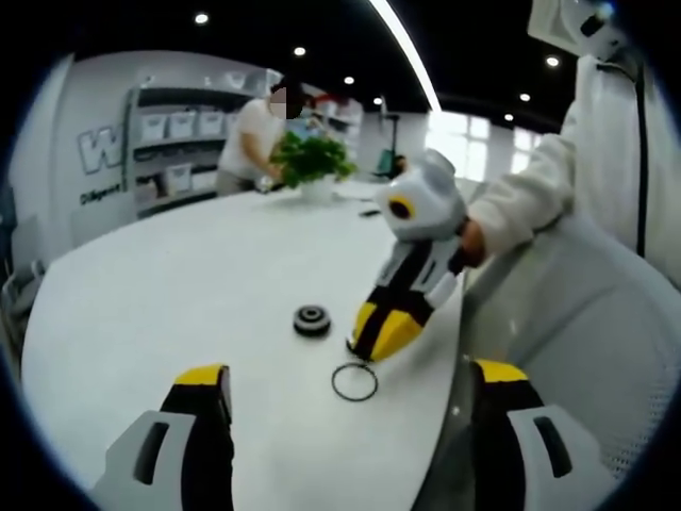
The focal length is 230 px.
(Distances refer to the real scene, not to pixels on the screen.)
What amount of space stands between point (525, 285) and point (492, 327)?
0.07m

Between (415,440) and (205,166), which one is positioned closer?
(415,440)

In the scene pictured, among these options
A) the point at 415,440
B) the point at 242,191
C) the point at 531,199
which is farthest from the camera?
the point at 242,191

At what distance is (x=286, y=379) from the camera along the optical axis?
0.19 meters

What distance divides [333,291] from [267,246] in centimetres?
22.6

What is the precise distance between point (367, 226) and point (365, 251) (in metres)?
0.21

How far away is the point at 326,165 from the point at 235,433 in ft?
2.89

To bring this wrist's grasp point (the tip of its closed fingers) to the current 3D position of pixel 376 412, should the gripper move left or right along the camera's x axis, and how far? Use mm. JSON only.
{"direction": "right", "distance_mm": 22}

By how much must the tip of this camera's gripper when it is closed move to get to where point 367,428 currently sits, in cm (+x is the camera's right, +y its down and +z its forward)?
(1.4, 7.8, 3.3)

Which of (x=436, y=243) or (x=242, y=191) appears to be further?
(x=242, y=191)

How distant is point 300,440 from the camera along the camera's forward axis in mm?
133

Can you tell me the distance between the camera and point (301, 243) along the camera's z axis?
0.51 metres

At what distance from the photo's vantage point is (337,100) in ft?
11.80

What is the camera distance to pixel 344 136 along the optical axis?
392.6cm

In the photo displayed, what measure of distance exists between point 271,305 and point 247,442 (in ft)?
0.63

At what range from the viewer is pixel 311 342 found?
237mm

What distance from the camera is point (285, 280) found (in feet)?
1.16

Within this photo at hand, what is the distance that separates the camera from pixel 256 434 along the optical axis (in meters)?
0.13

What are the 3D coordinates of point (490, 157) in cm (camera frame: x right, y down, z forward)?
(305.3, -222.1, 373.0)

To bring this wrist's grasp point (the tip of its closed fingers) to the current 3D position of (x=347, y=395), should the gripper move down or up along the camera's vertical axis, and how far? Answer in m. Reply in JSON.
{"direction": "down", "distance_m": 0.062}

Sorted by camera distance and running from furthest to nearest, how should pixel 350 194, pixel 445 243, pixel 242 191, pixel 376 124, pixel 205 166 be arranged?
pixel 376 124
pixel 205 166
pixel 242 191
pixel 350 194
pixel 445 243

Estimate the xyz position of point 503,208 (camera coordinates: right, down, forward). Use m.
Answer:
(0.205, -0.069, 0.237)

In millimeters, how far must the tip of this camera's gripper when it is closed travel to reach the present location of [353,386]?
93

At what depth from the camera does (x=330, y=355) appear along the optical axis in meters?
0.22

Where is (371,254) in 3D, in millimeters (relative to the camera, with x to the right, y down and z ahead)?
(53, -14, 467)

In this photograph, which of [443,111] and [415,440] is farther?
[443,111]

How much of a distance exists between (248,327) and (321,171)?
0.74 metres
